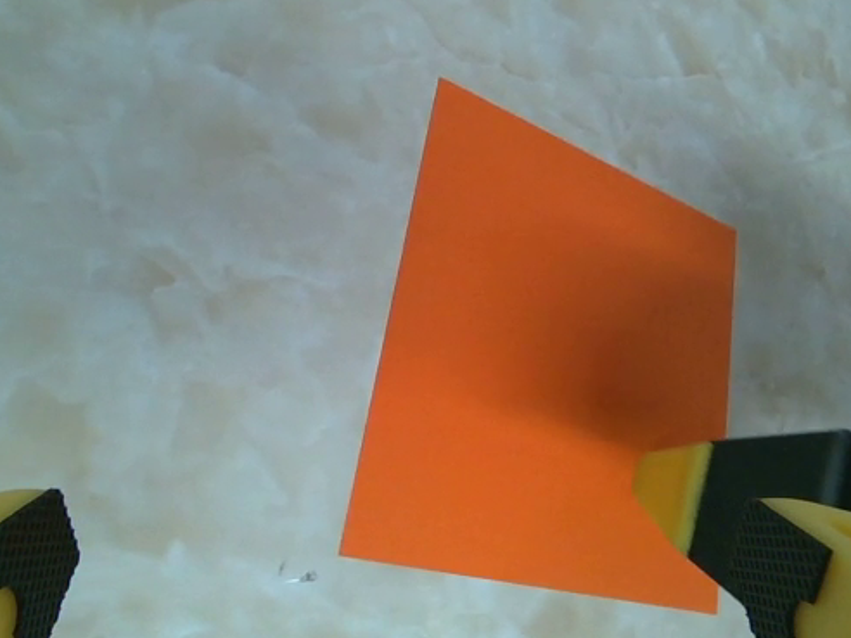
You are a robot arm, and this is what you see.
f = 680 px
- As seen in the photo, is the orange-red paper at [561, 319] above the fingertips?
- yes
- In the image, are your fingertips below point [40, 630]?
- no
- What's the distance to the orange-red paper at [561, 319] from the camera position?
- 293 mm
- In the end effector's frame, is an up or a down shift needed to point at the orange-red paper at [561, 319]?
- down
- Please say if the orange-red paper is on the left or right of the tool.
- right
